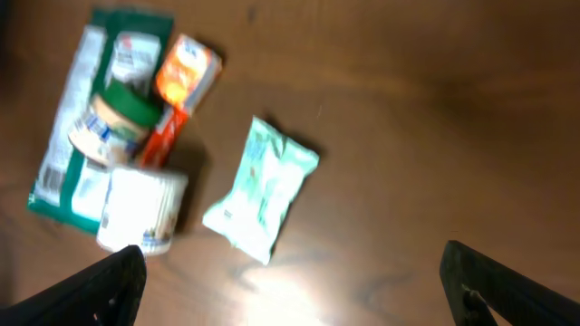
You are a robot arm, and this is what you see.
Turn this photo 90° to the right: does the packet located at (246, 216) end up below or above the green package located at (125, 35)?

below

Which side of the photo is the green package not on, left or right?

right

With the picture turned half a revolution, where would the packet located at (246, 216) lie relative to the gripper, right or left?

right

